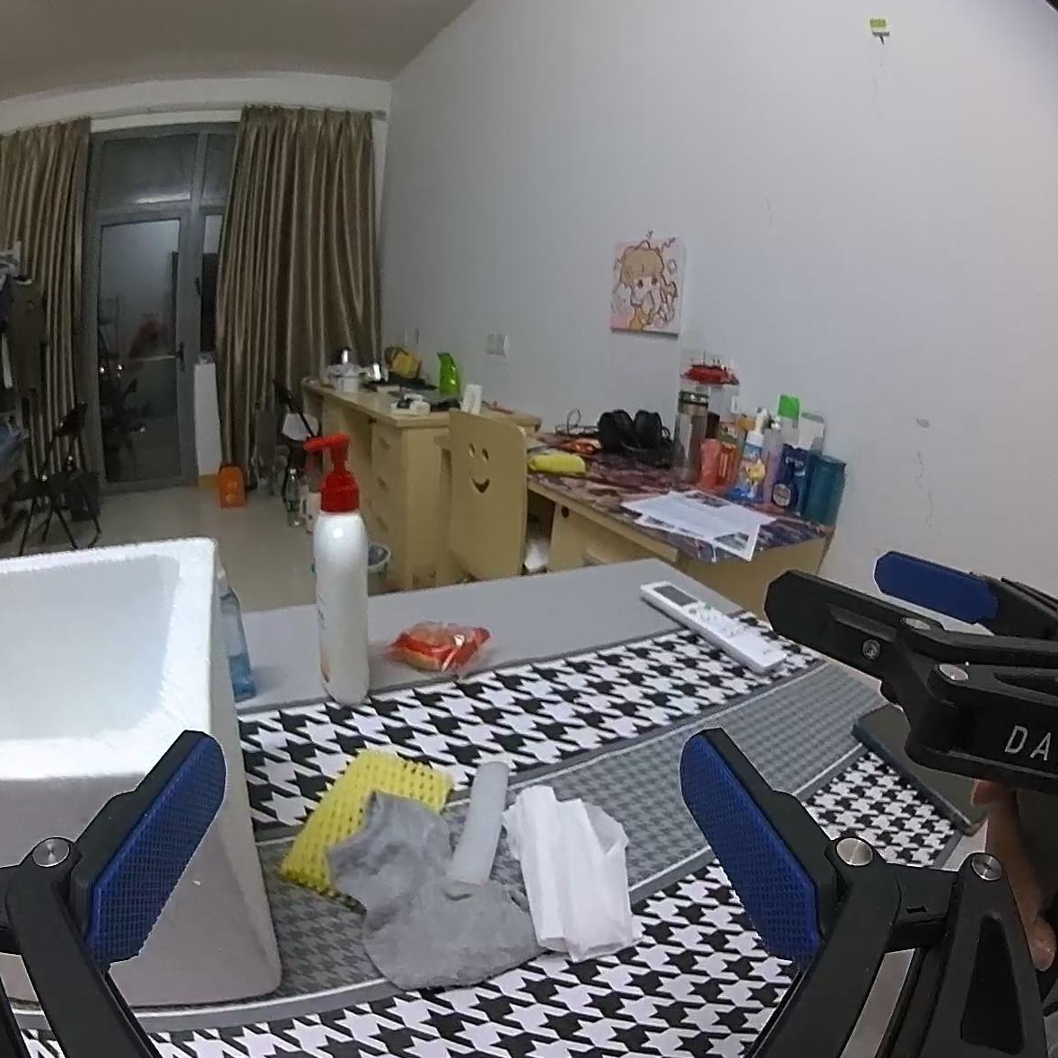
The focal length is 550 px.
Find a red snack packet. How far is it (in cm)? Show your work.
Location: (429, 646)
Opposite edges: (392, 642), (477, 651)
Apparent size = √((477 − 392)² + (651 − 642)²) = 85 px
Physical size ≈ 7.4 cm
Distance = focal length × physical size / apparent size = 550 × 7.4 / 85 = 47.9 cm
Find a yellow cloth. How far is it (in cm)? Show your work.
Location: (554, 460)
Opposite edges: (528, 460), (586, 465)
Apparent size = √((586 − 528)² + (465 − 460)²) = 58 px
Physical size ≈ 13.0 cm
Distance = focal length × physical size / apparent size = 550 × 13.0 / 58 = 123.3 cm
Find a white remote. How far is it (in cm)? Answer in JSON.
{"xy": [738, 638], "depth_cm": 50.5}
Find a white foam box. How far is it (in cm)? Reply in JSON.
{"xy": [25, 691], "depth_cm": 24.6}
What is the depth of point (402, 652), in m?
0.47
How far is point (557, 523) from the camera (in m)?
1.12
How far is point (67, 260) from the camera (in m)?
2.50
